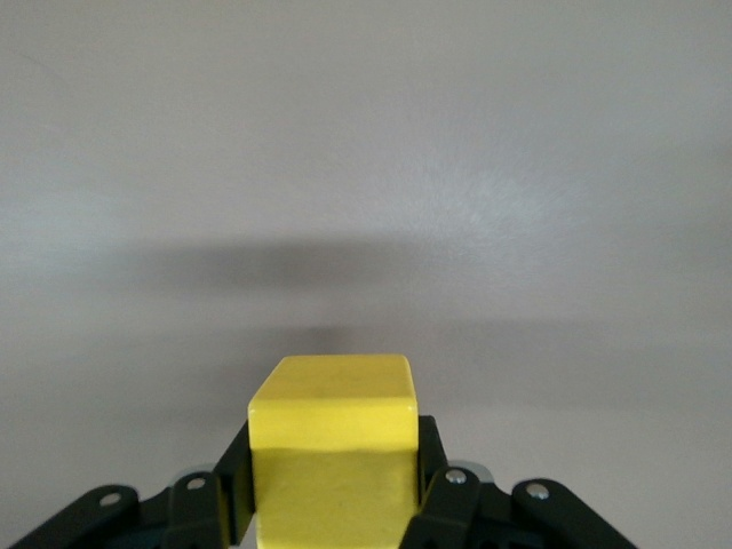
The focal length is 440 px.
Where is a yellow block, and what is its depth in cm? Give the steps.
Location: (334, 443)
Edge pixels: (253, 453), (416, 451)
Size in pixels = √((416 − 253)² + (453 − 451)²) = 163 px
Real size ≈ 4.9 cm
Depth = focal length × real size / size in pixels = 440 × 4.9 / 163 = 13.2 cm
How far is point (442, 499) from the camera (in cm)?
10.5
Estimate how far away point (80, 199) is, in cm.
25.9
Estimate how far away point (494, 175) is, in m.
0.248
